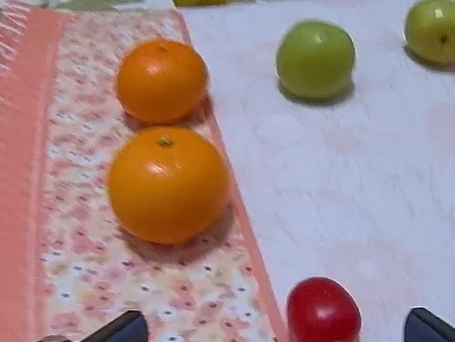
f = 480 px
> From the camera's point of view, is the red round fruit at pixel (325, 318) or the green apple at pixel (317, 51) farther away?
green apple
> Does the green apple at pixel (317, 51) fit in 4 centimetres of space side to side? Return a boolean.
false
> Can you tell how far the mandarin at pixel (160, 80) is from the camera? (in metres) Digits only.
0.267
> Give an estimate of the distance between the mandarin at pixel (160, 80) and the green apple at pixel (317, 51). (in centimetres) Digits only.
9.8
